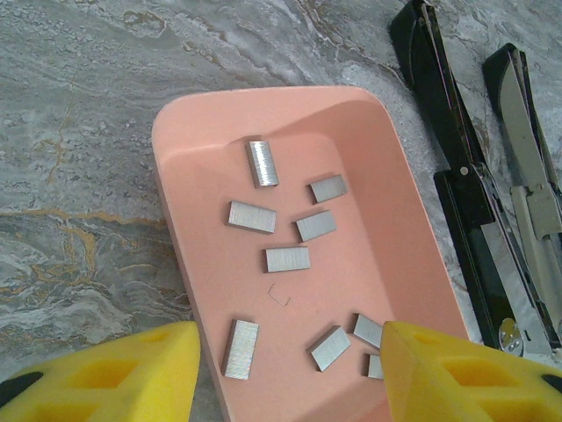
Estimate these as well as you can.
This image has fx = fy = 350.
If the staples were picked up and set down at the orange tray at (189, 202), which way would it have moved across the image: left or right?
=> left
Looking at the gripper camera image, is the staples wider than 3 cm? (Y/N)
=> N
